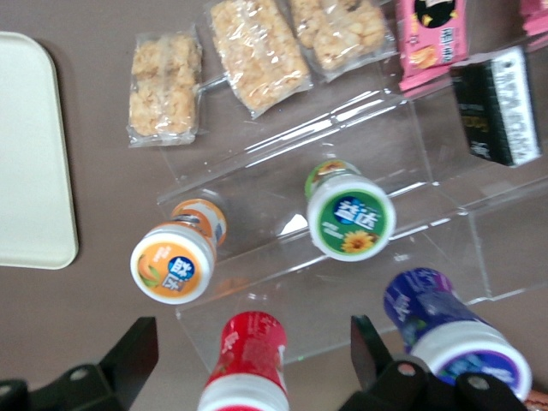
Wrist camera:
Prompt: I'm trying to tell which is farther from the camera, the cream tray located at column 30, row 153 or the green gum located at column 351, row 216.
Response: cream tray

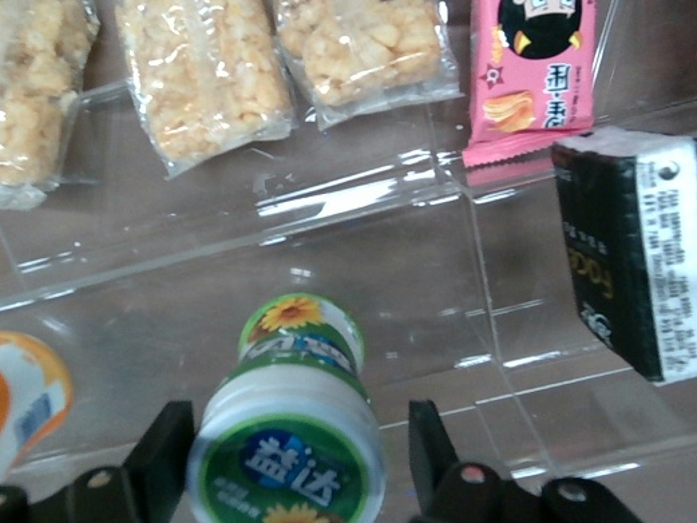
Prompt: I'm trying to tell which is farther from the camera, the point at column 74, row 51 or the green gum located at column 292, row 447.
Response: point at column 74, row 51

